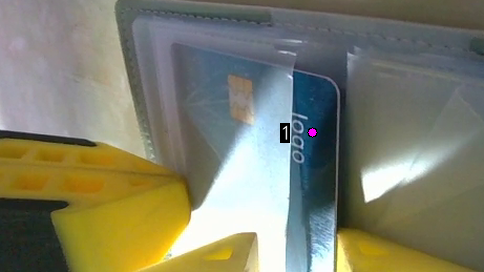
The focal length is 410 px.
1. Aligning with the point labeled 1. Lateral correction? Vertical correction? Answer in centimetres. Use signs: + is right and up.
(+0, +3)
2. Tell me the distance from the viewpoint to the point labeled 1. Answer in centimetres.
8
